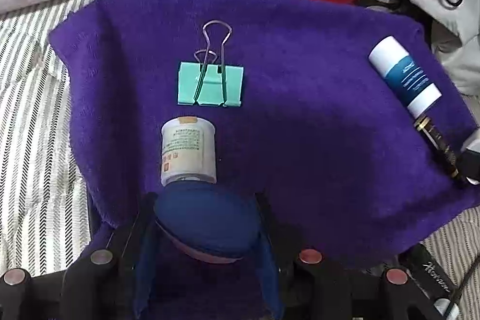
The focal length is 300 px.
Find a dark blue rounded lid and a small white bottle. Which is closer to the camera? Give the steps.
Dark blue rounded lid: at (205, 222), depth ≈ 9.4 cm
Small white bottle: at (189, 150), depth ≈ 14.5 cm
Depths: 9.4 < 14.5
Closer: dark blue rounded lid
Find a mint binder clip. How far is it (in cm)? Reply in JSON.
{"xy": [210, 83], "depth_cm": 18.9}
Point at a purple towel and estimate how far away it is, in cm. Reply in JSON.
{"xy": [306, 138], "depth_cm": 19.3}
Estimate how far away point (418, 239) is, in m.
0.15
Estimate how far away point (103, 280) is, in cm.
7.0
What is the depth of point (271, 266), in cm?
7.9
